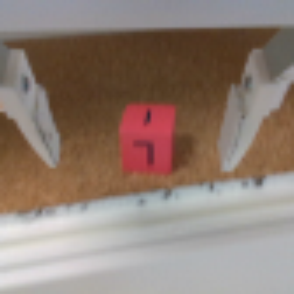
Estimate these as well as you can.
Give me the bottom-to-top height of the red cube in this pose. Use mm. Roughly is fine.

47 mm

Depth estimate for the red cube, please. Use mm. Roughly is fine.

236 mm

